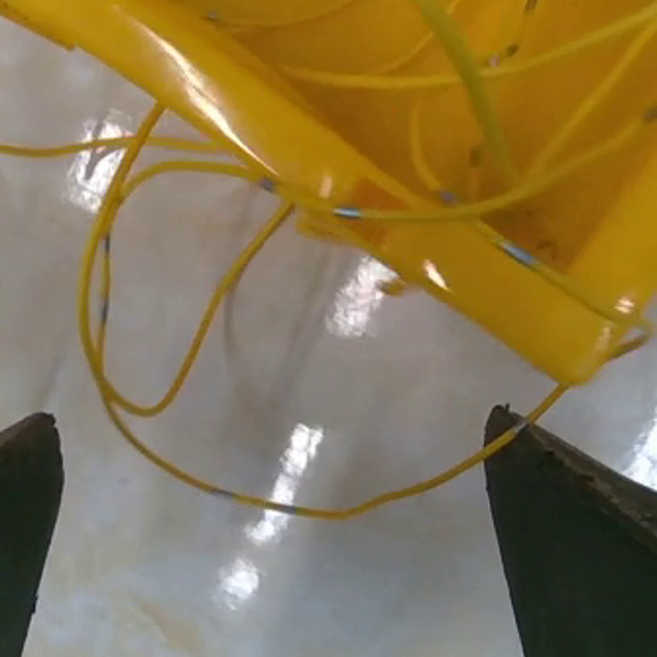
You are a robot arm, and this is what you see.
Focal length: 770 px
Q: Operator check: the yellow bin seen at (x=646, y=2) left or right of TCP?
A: right
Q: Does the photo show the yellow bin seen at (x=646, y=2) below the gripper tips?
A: no
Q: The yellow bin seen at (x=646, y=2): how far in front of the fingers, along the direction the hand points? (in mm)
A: 75
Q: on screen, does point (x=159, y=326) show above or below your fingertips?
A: above
